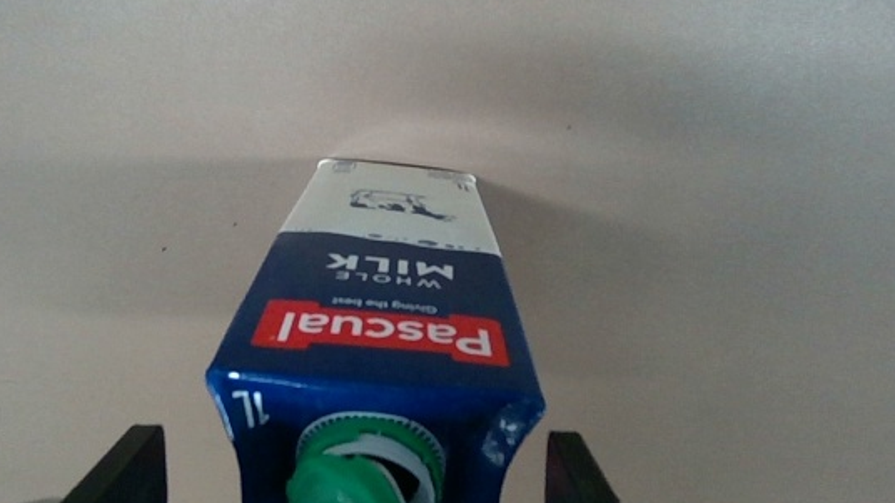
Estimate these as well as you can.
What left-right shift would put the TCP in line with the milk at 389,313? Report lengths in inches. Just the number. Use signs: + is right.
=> 0.3
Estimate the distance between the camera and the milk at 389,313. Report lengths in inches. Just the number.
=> 6.3
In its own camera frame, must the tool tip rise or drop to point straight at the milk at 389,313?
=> up
